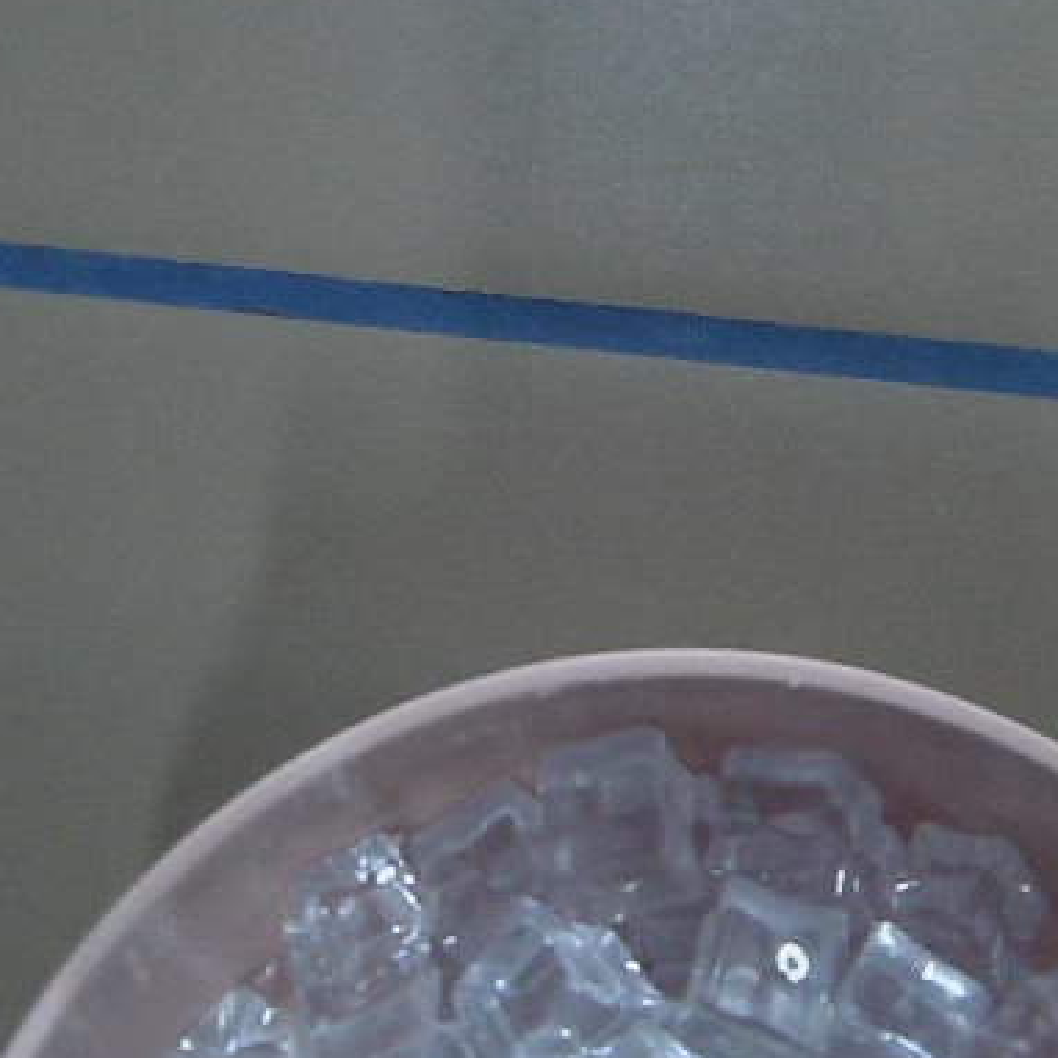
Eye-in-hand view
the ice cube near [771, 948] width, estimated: 2 centimeters
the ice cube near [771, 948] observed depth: 20 centimeters
